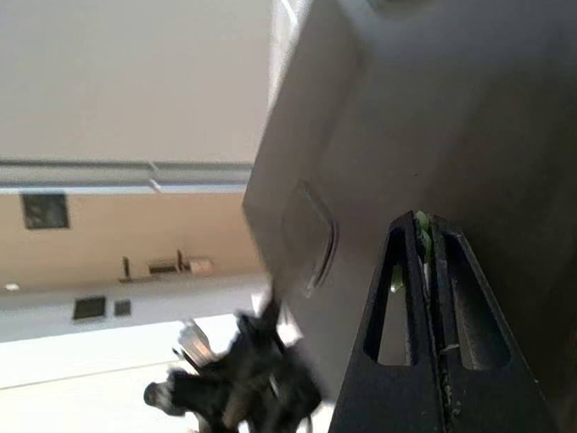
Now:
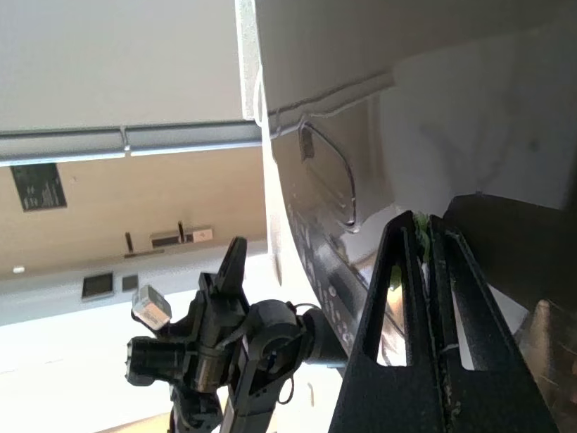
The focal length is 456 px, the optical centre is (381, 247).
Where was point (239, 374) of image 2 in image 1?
[265, 412]
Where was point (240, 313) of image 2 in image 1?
[275, 353]
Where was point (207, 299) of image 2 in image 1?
[245, 338]
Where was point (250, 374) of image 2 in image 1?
[276, 413]
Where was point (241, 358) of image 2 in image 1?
[268, 396]
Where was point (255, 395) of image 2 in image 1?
out of view
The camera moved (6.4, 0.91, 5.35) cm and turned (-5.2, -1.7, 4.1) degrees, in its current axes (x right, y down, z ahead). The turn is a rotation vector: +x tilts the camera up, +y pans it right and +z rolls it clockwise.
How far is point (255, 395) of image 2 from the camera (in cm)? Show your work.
Match in image 1: out of view, so can't triangulate
Estimated depth ≈ 62.0 cm
